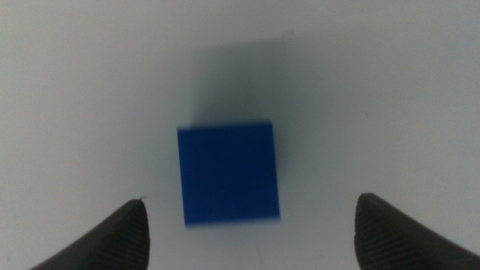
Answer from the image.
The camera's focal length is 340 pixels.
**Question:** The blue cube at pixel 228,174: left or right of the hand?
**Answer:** left

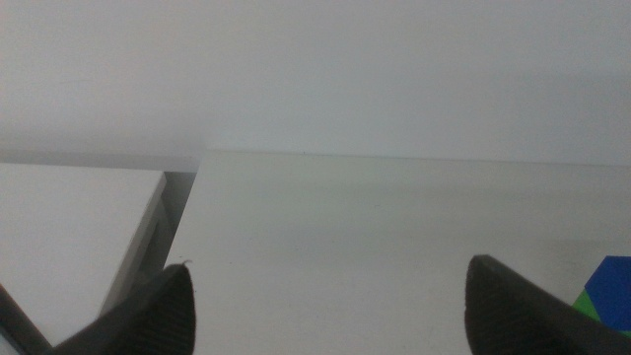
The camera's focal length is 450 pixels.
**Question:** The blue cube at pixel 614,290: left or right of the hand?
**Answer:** right

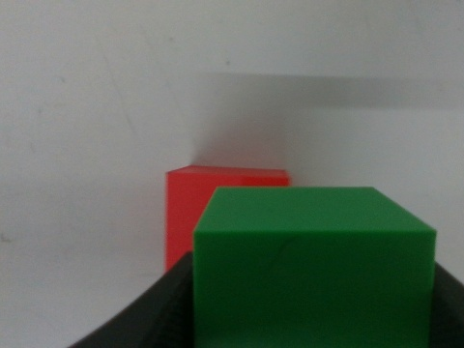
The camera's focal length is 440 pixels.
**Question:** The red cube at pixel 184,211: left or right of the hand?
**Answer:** left

